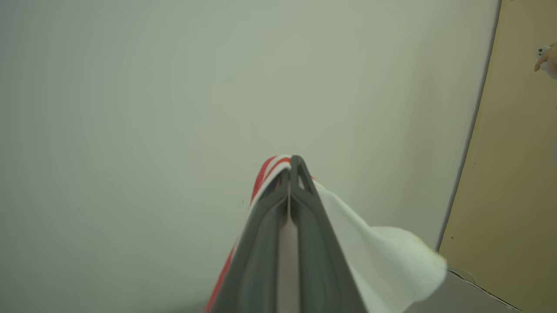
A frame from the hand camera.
- How far away from the viewer does pixel x=209, y=118 sit?
- 0.446 m
- Can you see whether pixel x=385, y=165 or pixel x=396, y=41 is farther from the camera?
- Pixel x=385, y=165
- What's farther from the viewpoint: pixel x=417, y=14 or pixel x=172, y=52?
- Pixel x=417, y=14
- Tell me how far into the scene pixel x=216, y=62 sits, measured from the camera.
- 0.416 m
